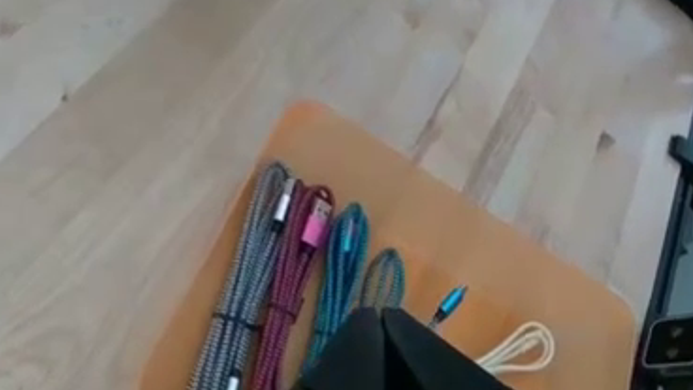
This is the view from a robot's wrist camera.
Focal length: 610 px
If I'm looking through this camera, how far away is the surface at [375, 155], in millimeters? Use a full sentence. From the viewpoint of this photo, the surface at [375, 155] is 427 millimeters away.
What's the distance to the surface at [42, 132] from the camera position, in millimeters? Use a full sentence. The estimated depth of the surface at [42, 132] from the camera is 328 millimeters.
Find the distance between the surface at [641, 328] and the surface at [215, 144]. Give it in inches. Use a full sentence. The direct distance between the surface at [641, 328] and the surface at [215, 144] works out to 14.0 inches.
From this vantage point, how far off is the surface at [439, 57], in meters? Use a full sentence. The surface at [439, 57] lies at roughly 0.495 meters from the camera.
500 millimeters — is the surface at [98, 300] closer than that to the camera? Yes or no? yes
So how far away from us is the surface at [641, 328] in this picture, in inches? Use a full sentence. Measured from the camera, the surface at [641, 328] is 18.9 inches away.
